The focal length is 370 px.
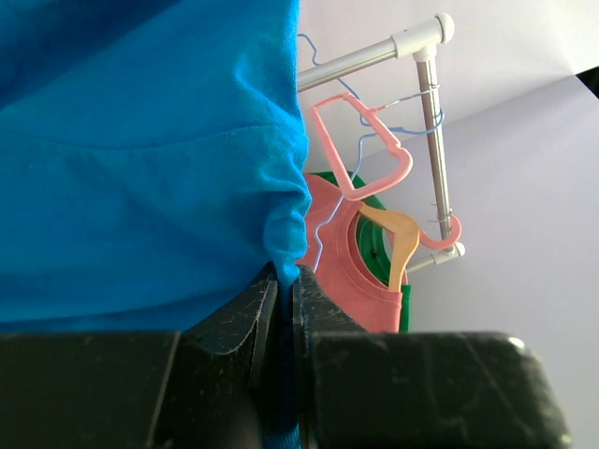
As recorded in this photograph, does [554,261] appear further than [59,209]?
Yes

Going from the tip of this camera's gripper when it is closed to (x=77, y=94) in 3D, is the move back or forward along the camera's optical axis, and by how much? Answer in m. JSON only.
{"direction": "forward", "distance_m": 0.026}

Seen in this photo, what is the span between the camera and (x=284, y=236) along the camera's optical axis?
0.132 meters

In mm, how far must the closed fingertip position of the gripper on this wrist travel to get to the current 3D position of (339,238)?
519

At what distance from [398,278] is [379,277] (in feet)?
0.212

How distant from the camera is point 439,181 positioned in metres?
0.562

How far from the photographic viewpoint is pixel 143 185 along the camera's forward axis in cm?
16.3

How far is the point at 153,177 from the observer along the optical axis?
16.2 cm

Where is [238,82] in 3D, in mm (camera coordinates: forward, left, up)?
(151, 27, 61)

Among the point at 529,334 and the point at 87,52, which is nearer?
the point at 87,52

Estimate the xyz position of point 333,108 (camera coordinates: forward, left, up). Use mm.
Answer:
(751, -65, 250)

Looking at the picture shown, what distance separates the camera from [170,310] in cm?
16.1

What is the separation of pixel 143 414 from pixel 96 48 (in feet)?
0.650

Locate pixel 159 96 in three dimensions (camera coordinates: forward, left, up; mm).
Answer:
(165, 65, 60)

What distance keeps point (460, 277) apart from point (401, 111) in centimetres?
37.7

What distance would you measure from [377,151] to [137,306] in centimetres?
84.5

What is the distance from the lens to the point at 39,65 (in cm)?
18.0

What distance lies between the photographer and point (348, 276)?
0.616 m

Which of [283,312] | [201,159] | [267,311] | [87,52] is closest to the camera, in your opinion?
[267,311]

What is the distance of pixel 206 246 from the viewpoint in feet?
0.522

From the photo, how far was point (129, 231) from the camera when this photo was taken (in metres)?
0.166

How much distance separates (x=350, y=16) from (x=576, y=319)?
662mm

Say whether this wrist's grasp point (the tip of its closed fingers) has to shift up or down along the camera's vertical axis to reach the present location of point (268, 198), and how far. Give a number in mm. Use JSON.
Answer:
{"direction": "up", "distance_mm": 29}

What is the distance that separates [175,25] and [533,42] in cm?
82.5

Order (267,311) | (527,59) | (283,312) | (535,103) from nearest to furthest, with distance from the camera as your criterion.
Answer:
(267,311) → (283,312) → (527,59) → (535,103)

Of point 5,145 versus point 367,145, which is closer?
point 5,145

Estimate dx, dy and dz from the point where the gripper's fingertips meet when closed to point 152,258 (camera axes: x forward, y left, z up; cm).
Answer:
(1.4, 6.1, 0.3)
